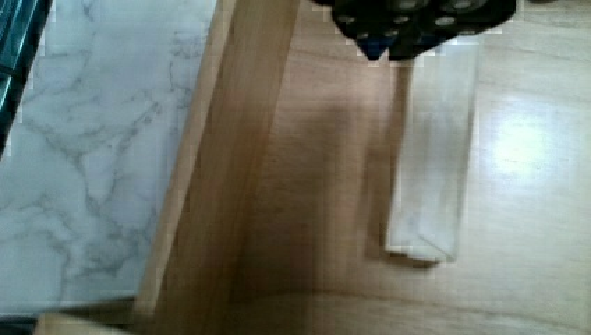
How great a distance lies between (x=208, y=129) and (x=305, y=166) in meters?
0.08

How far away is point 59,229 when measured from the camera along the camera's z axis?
0.29 meters

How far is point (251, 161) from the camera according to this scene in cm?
22.6

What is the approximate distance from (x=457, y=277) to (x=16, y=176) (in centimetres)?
30.0

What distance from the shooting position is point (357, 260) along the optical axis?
227mm

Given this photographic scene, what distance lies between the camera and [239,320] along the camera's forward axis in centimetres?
22.9

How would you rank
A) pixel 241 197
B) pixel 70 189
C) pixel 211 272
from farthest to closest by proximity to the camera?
pixel 70 189 > pixel 241 197 > pixel 211 272

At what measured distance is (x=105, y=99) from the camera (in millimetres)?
307

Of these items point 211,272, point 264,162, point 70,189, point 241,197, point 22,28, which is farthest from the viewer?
point 22,28

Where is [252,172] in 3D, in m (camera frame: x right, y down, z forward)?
(-0.027, 0.005, 0.233)

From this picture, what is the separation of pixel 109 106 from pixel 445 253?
0.799ft

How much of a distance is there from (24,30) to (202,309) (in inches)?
10.72

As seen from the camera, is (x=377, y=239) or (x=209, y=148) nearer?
(x=209, y=148)

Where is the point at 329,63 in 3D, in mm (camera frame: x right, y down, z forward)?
(16, -58, 251)

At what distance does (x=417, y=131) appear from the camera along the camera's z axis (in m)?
0.20

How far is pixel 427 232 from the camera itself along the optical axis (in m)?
0.19

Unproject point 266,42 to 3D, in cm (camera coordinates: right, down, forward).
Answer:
(-1.8, -6.1, 21.9)

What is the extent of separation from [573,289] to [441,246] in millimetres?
74

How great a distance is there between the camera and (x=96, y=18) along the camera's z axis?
1.058 ft

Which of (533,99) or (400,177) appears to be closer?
(400,177)

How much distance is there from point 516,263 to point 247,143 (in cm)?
14.6

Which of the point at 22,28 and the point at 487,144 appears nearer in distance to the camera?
the point at 487,144

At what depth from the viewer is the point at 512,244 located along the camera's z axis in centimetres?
21.6
